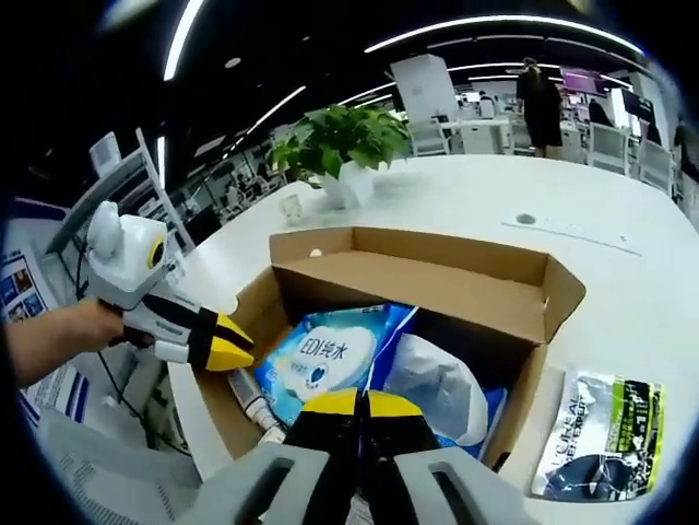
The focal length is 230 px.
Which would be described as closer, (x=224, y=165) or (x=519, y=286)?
(x=519, y=286)

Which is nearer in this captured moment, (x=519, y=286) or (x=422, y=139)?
(x=519, y=286)

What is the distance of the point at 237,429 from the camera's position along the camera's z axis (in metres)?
0.142

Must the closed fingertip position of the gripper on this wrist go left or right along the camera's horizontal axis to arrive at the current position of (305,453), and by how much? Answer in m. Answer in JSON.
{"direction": "left", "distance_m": 0.028}

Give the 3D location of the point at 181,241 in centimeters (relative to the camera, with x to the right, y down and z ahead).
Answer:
(-173.1, -38.6, 173.9)

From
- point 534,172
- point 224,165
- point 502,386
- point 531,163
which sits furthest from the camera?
point 224,165

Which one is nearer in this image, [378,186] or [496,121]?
[378,186]

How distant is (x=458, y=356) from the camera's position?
5.53 inches

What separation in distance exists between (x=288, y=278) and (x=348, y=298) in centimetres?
9.9

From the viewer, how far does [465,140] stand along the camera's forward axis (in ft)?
7.572

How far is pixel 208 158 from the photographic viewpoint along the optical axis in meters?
4.382

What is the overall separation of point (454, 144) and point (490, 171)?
2733 mm

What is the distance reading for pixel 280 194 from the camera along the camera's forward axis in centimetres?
140.7

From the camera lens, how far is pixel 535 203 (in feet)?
1.173

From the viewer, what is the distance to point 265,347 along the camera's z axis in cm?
28.3

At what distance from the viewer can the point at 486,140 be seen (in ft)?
7.037

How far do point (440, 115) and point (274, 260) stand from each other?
5.562 meters

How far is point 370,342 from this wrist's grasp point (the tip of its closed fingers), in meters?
0.028

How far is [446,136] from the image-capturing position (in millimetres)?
2586

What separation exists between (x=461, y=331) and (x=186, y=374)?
430 mm

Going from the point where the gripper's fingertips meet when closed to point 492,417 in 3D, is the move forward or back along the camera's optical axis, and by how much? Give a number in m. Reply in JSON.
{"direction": "back", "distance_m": 0.021}

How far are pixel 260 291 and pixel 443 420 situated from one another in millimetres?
245

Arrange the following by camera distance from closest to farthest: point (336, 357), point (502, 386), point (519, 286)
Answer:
point (502, 386) → point (336, 357) → point (519, 286)

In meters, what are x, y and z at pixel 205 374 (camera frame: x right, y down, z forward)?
(-0.162, 0.098, 0.189)

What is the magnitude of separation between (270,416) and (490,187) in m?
0.619

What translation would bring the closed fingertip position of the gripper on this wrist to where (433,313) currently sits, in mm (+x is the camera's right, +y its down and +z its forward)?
(35, -35, 13)

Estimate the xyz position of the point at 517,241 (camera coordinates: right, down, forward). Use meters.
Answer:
(0.242, -0.061, 0.294)
